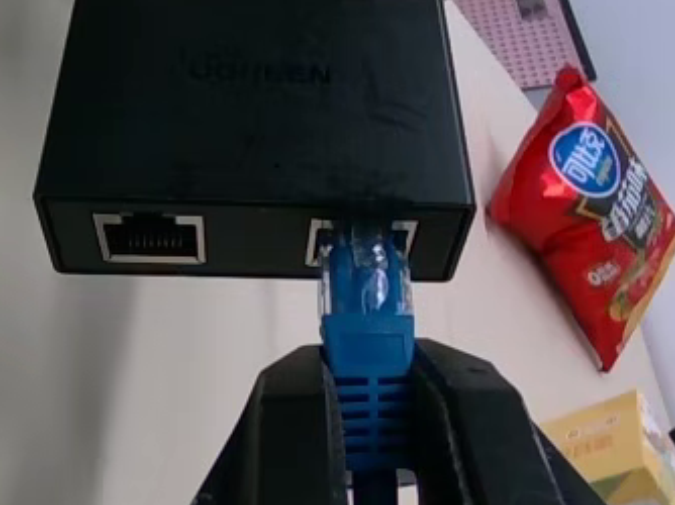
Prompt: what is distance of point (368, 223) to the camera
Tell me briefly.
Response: Somewhere near 0.114 m.

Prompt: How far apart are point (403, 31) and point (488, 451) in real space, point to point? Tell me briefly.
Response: Straight line: 0.083 m.

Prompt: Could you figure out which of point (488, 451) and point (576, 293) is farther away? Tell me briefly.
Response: Point (576, 293), it's more distant.

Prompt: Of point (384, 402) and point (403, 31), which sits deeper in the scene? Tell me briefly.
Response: I'd go with point (403, 31).

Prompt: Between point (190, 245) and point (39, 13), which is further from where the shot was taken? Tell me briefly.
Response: Looks like point (39, 13).

